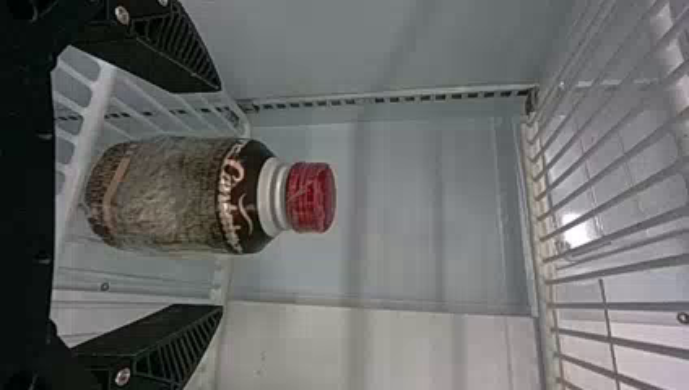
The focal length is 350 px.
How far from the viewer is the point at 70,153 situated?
188 millimetres

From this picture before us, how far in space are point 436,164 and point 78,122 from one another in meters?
0.273

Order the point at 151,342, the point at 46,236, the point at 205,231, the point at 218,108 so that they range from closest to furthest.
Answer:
the point at 46,236 < the point at 151,342 < the point at 205,231 < the point at 218,108

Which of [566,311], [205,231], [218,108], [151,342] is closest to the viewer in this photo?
[151,342]

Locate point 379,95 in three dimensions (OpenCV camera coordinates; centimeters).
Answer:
(2.7, -9.1, 32.6)

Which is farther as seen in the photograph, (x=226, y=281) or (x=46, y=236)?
(x=226, y=281)

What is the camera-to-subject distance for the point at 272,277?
33.2 cm

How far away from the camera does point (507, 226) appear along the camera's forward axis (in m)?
0.310

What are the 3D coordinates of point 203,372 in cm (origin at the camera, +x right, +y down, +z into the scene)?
(-12.4, 15.2, 29.6)

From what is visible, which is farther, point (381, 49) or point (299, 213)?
point (381, 49)

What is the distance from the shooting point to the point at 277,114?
36.4cm

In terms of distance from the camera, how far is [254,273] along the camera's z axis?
0.335 metres

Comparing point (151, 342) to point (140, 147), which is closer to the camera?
point (151, 342)

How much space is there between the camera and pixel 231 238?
174mm

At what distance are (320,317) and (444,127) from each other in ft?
0.694

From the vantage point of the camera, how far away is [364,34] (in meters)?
0.259

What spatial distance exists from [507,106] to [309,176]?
231 mm

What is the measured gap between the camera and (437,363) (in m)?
0.278

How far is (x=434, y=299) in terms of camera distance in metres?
0.303

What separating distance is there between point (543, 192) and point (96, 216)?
0.299 meters

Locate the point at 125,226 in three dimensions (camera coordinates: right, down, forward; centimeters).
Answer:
(-11.5, 1.7, 18.0)

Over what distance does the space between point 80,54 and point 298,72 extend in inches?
6.09

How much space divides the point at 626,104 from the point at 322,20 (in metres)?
0.190
